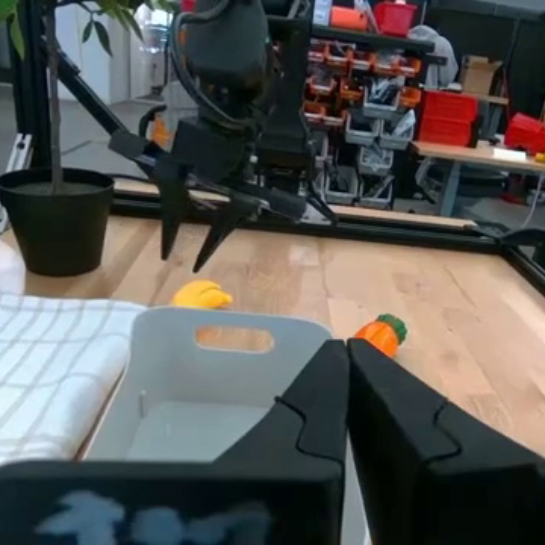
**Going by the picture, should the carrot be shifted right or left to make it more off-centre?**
right

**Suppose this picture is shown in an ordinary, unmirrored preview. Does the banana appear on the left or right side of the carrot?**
left

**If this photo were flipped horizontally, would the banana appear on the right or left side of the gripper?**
right

